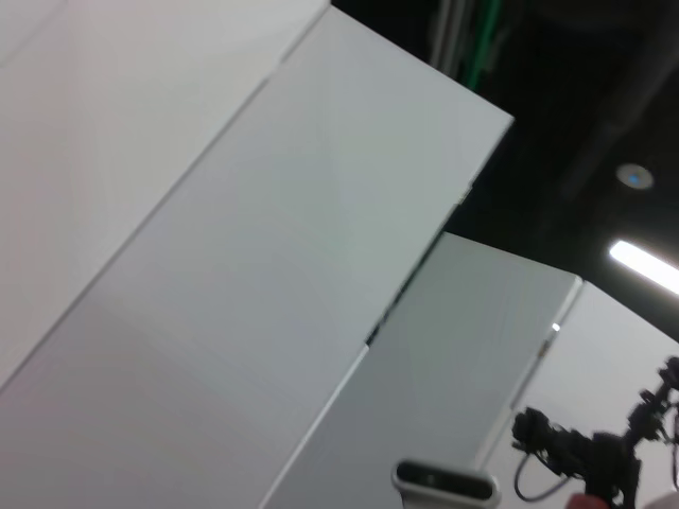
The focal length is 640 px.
[request] is point (232, 382) more distant from the lens than point (673, 248)
(yes/no)
[reply] No.
[request] Would point (483, 24) be more than 230 cm from the camera in this shot? (yes/no)
[reply] Yes.
[request] How far is point (358, 153) from me, looking through this camera, in cm?
[reply] 110.9
[request] Can you tell how far point (384, 73) is from the camera, in cm?
[reply] 116.8
